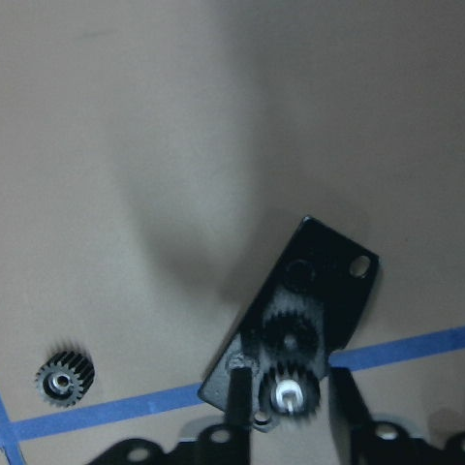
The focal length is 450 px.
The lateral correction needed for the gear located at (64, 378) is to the left.
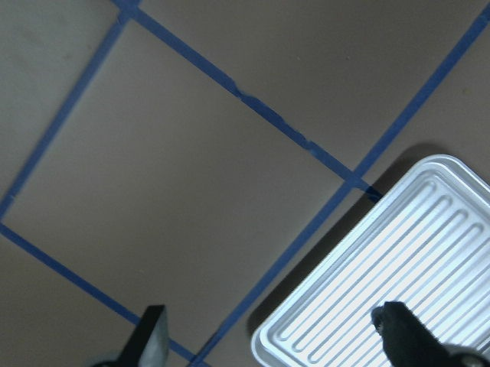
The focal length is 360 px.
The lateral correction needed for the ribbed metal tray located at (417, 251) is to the right.
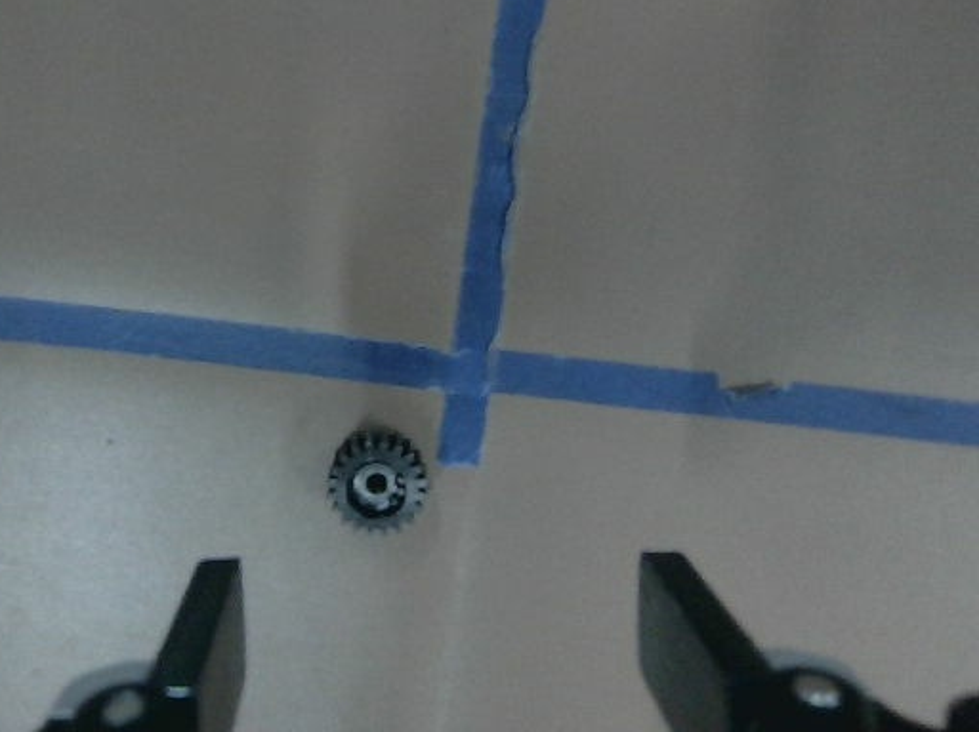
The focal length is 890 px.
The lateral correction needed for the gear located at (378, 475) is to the left.
